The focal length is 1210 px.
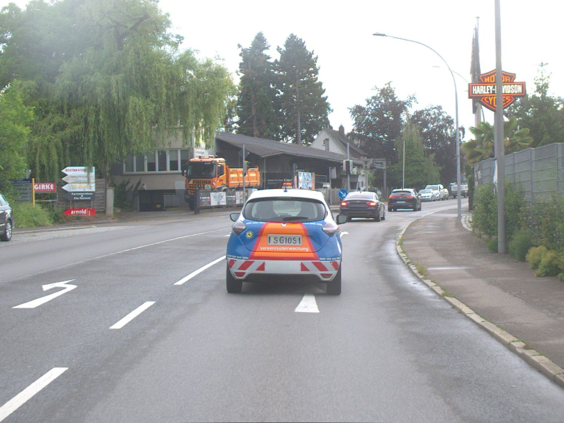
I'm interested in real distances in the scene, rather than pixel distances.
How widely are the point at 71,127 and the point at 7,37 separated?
8.55m

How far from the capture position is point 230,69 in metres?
73.7

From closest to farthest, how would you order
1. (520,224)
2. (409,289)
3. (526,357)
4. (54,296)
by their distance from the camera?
(526,357)
(54,296)
(409,289)
(520,224)

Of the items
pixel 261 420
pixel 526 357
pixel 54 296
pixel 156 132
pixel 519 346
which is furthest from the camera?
pixel 156 132

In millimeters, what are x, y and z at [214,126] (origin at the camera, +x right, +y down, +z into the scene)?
(-4242, -5288, 75809)

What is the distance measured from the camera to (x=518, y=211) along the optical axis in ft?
83.0

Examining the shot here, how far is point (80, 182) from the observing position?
223 ft

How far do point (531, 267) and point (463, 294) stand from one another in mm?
4550

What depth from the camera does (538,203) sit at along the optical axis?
23948 millimetres

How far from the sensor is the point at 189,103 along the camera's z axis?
237 ft

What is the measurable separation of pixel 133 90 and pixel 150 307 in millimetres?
53830

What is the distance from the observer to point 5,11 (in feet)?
239

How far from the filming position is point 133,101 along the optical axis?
223 ft

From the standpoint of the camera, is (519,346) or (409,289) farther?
(409,289)

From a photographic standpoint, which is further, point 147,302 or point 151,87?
point 151,87

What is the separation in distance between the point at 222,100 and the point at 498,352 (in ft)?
203

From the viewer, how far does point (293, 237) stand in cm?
1682

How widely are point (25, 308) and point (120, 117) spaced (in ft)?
177

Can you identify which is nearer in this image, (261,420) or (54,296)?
(261,420)

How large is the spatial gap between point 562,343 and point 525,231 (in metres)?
14.9

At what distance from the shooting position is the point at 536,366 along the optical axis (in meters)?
10.6

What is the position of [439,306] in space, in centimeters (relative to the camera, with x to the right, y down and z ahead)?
(210, 125, 1608)

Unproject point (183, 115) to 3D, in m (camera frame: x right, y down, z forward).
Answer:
(-5.85, -5.69, 71.82)
